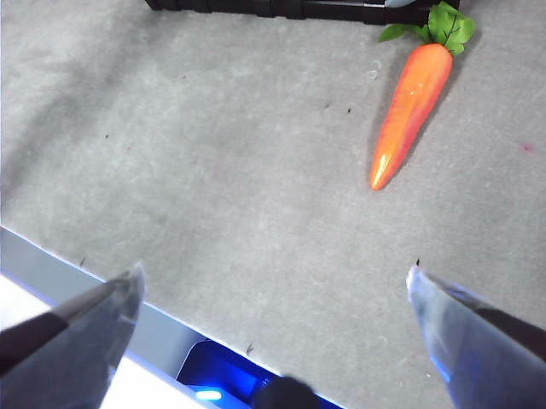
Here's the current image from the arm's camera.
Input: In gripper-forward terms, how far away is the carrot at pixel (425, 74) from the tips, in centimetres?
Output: 24.0 centimetres
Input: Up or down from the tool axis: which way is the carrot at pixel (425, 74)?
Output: Up
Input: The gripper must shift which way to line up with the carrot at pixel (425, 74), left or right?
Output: Right
